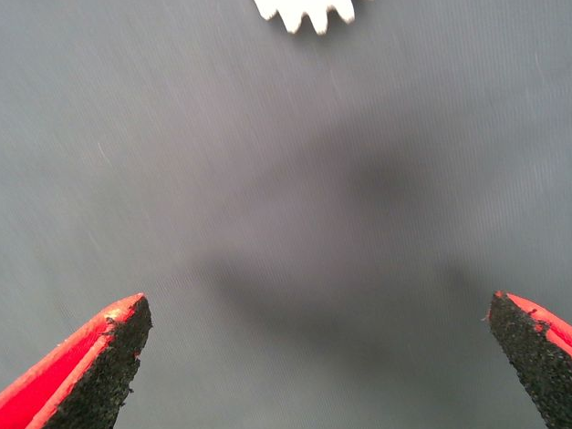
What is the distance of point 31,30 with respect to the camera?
127 mm

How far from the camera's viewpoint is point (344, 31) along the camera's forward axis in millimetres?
120

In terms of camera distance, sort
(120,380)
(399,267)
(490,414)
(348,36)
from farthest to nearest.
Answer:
(490,414) > (399,267) > (348,36) > (120,380)

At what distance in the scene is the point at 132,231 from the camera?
0.493 feet

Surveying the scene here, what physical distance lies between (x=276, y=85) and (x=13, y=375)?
0.652ft

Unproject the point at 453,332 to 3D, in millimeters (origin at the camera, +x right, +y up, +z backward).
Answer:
(76, -53, -155)

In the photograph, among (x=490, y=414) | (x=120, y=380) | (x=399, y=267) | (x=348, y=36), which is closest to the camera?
(x=120, y=380)

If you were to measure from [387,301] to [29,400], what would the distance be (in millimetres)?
128

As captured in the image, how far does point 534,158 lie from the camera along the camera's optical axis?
0.13 meters

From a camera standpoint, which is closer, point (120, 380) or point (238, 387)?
point (120, 380)

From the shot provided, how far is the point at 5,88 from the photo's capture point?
0.442 ft

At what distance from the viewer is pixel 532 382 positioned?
0.08 metres

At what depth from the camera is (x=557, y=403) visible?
7.2cm

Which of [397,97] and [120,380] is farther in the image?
[397,97]

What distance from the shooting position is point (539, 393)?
0.08 metres

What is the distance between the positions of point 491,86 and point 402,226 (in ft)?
0.19

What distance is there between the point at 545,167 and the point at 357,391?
0.421 feet

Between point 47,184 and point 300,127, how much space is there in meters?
0.11

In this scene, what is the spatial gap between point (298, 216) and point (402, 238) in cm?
4.3

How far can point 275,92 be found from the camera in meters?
0.13

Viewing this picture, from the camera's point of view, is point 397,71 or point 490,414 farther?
point 490,414

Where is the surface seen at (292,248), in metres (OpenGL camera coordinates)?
(0.003, -0.014, -0.148)

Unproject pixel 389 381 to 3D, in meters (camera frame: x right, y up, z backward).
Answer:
(0.050, -0.081, -0.166)
